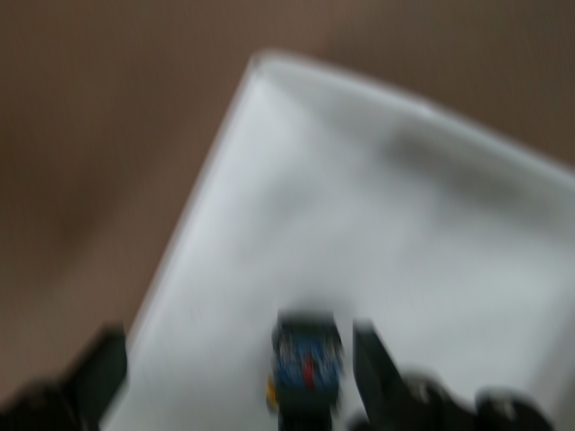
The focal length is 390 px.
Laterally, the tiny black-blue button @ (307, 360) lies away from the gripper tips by 3.4 centimetres to the right.
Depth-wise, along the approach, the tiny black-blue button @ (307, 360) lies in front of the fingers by 3.9 centimetres.
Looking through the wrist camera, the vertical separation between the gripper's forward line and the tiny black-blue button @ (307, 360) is 3.5 centimetres down.
